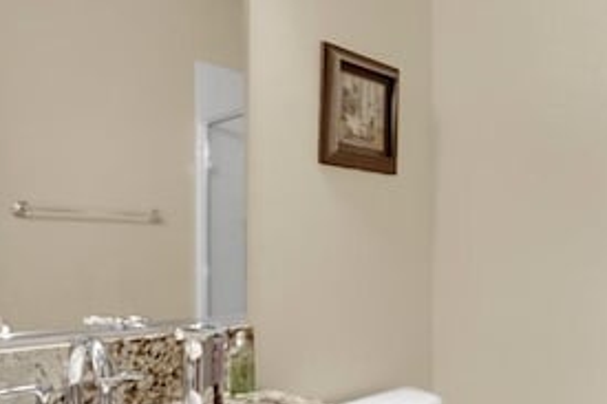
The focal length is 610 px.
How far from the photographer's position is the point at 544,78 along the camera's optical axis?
1.77 m

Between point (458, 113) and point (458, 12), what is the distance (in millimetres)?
325

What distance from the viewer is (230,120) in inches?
57.0

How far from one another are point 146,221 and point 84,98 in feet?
0.86

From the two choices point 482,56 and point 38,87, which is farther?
point 482,56

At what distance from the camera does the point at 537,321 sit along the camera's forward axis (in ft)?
5.67

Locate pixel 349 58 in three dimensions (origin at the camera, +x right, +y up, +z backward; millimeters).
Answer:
(136, 389, -1728)

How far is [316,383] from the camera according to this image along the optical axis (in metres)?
1.58

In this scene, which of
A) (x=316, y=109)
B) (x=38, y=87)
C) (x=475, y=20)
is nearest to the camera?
(x=38, y=87)

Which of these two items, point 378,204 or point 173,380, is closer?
point 173,380

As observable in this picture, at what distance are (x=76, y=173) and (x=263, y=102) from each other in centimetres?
48

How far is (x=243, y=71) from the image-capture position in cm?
148

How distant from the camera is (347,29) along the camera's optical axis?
1747 mm

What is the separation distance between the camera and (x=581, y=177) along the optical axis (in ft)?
5.49

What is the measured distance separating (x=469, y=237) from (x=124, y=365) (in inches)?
44.5

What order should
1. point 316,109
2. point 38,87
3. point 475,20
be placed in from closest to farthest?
point 38,87, point 316,109, point 475,20

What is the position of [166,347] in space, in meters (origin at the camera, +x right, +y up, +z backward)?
(-0.28, -0.30, -1.29)

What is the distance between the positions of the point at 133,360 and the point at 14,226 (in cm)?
33

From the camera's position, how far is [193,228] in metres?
1.37

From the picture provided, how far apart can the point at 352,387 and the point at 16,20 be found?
1154 millimetres

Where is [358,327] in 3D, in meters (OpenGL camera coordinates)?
(0.16, -0.36, -1.71)

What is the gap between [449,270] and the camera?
1.95m
